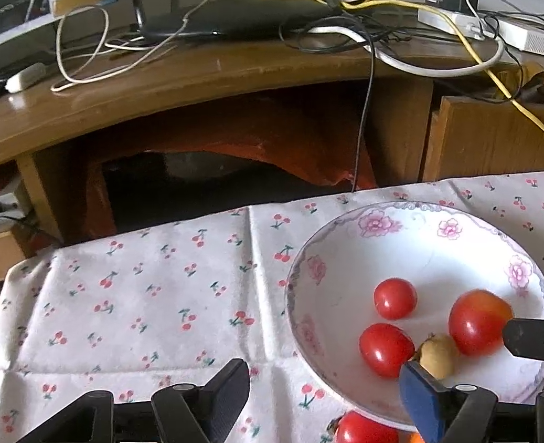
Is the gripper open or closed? The gripper is open.
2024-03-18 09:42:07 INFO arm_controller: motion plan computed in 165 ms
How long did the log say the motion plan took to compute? 165 ms
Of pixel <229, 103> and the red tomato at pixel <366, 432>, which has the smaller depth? the red tomato at pixel <366, 432>
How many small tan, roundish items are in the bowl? Just one
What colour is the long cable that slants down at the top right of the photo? Yellow
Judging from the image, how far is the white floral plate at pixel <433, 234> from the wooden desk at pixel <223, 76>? The distance is about 21.4 centimeters.
